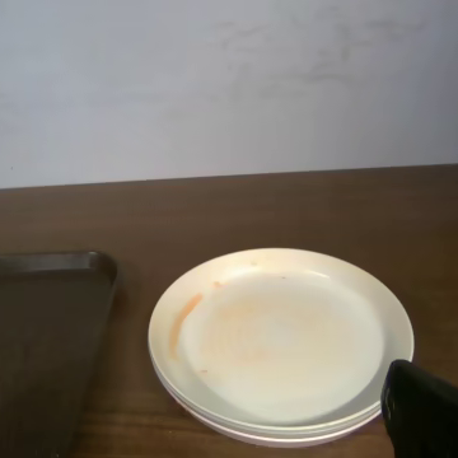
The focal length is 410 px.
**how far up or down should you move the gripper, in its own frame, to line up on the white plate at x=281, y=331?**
Down by 0.139 meters

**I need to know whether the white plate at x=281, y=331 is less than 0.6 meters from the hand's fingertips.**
Yes

